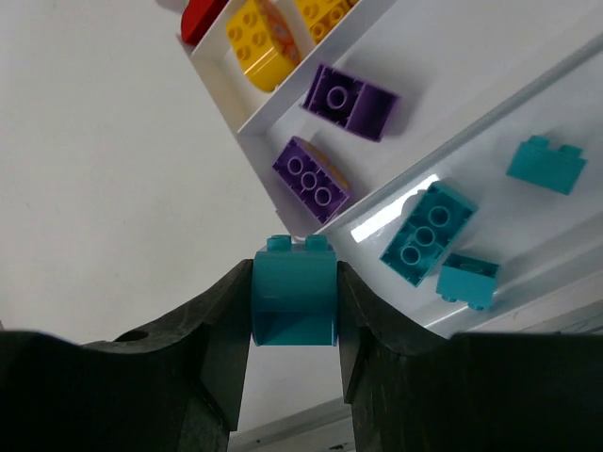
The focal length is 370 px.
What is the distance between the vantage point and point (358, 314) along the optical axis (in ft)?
0.298

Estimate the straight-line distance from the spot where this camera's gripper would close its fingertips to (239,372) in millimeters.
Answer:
46

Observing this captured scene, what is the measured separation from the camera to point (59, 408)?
0.126 ft

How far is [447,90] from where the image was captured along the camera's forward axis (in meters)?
0.233

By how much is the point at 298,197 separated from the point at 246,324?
6.31 inches

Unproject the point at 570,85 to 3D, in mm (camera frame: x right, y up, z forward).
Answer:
(144, 77, 202)

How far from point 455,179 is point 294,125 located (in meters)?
0.129

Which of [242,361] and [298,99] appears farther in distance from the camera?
[298,99]

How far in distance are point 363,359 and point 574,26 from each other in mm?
224

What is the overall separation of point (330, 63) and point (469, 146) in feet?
0.373

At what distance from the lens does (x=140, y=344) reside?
0.068 m

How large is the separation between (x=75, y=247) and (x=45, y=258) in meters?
0.098

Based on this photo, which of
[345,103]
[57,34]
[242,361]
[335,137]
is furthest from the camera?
[57,34]

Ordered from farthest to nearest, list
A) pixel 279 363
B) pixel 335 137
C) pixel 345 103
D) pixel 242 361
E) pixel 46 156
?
pixel 46 156 > pixel 279 363 > pixel 335 137 > pixel 345 103 > pixel 242 361

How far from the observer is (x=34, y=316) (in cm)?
62.3

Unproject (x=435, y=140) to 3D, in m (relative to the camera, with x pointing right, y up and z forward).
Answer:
(0.083, 0.054, 0.243)

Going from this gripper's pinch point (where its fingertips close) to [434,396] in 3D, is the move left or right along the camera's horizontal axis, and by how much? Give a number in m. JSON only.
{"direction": "right", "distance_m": 0.020}

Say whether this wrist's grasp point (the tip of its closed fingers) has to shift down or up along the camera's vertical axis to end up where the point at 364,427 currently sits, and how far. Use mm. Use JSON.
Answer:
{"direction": "down", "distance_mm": 20}

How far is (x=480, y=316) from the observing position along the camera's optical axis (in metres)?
0.234

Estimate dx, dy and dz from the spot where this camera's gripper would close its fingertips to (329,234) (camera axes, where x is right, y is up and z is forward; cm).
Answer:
(2.1, 1.1, 13.9)

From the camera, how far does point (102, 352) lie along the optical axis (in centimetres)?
4.3

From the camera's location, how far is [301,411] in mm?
352

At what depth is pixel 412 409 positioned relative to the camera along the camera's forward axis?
0.162ft

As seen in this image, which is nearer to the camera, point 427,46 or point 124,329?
point 427,46

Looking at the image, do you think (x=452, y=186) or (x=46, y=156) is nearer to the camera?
(x=452, y=186)

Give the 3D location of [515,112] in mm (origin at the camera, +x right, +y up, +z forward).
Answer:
(123, 66, 218)

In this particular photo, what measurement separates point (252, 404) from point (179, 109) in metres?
0.311
